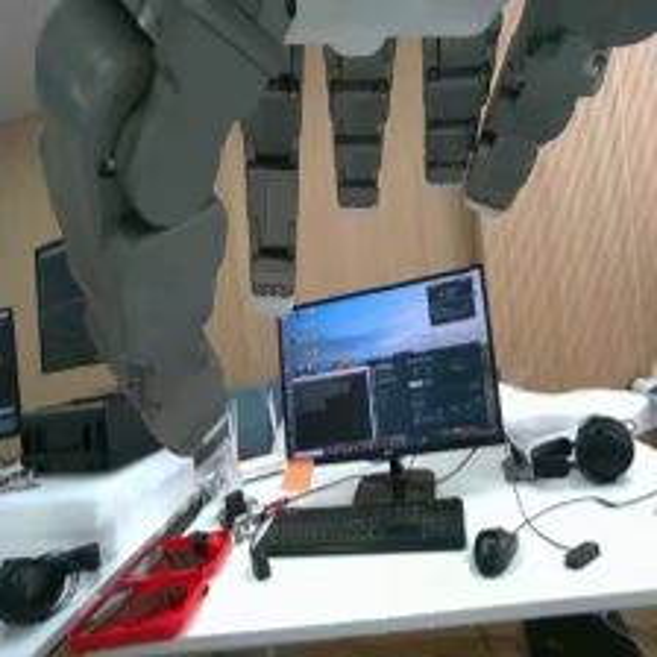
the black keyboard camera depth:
82 cm
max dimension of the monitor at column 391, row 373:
54 cm
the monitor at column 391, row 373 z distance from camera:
102 cm
